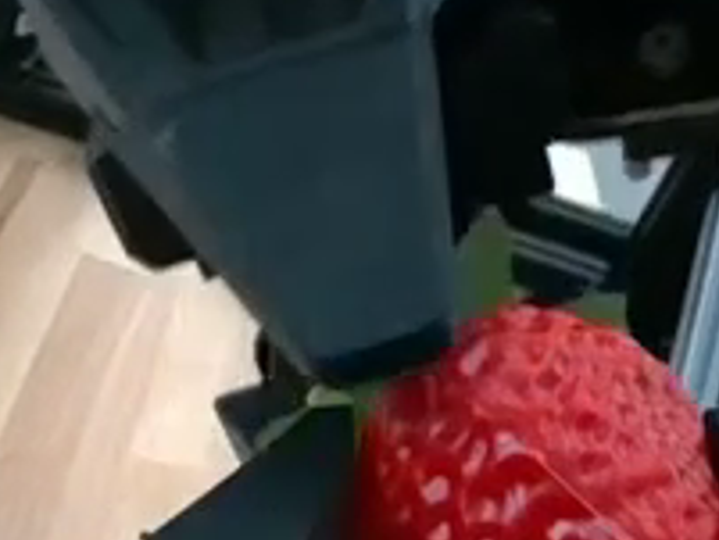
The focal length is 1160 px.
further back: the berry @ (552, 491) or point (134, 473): Point (134, 473)
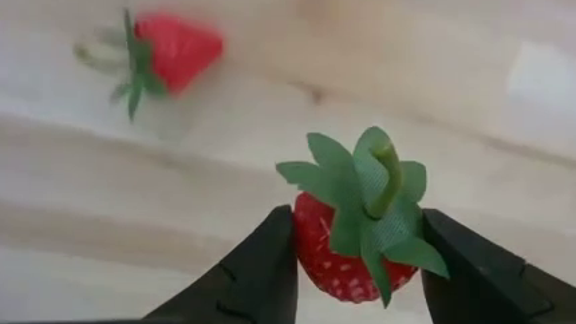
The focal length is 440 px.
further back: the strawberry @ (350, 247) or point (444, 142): Point (444, 142)
